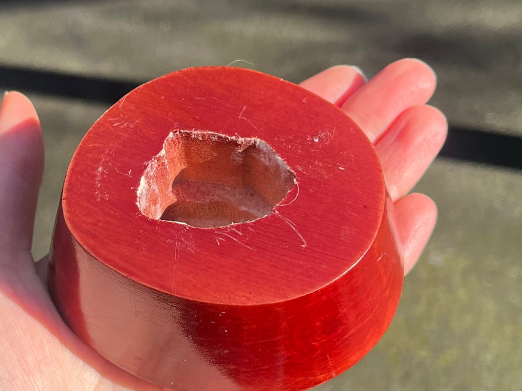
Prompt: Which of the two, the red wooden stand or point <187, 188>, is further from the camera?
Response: Point <187, 188>

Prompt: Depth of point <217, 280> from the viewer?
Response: About 10.1 inches

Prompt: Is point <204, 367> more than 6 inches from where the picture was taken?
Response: Yes

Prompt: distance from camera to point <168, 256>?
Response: About 10.3 inches

